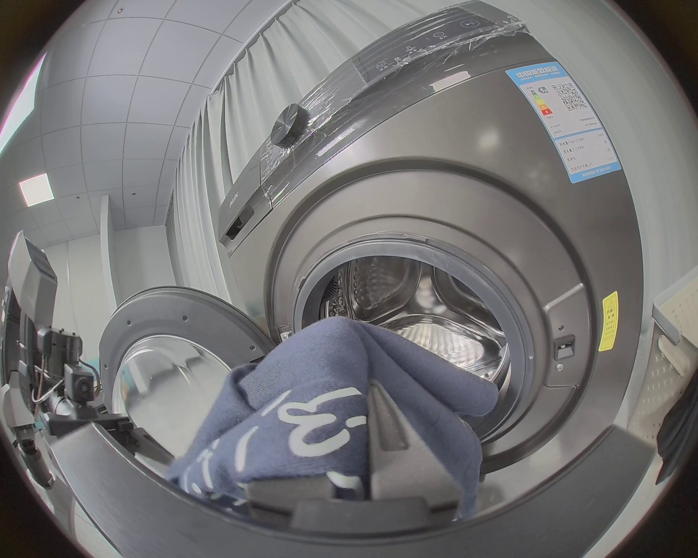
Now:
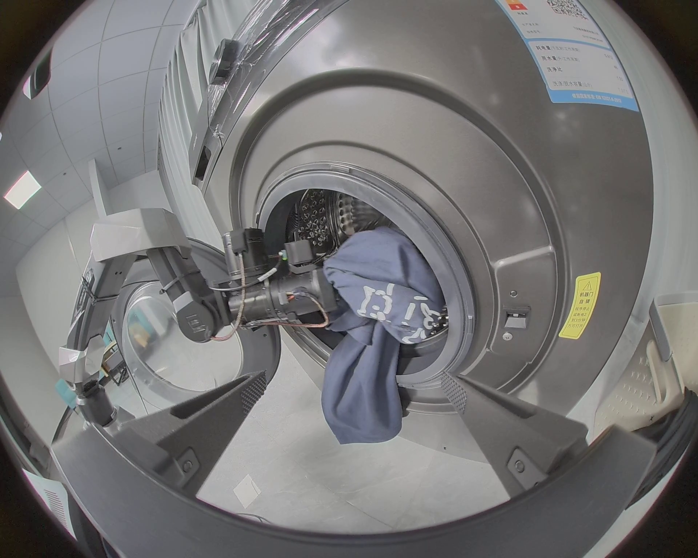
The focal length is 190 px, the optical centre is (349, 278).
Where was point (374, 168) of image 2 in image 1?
[445, 239]
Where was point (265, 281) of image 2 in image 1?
moved
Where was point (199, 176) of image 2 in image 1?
[230, 234]
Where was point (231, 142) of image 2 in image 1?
[285, 205]
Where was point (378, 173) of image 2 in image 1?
[449, 243]
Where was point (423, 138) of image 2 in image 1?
[487, 215]
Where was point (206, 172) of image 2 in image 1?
[241, 232]
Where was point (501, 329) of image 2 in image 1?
[555, 362]
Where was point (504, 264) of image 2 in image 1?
[550, 306]
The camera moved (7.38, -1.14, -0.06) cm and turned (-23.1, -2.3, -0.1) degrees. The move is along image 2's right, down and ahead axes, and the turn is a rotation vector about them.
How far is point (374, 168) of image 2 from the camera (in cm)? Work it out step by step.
In image 1: (445, 239)
Lens distortion: too large to triangulate
Estimated depth ~ 12.8 cm
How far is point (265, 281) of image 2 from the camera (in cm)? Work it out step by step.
In image 1: it moved, so can't triangulate
Estimated depth ~ 21.3 cm
